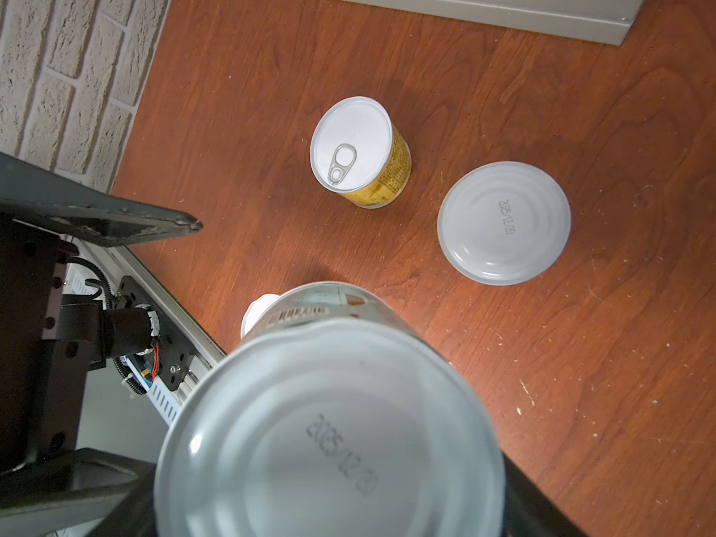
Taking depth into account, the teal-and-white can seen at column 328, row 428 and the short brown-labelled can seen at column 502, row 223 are 181 millimetres apart.
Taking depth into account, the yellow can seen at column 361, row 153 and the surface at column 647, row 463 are 283 millimetres apart.
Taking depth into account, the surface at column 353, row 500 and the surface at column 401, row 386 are 26 millimetres apart.
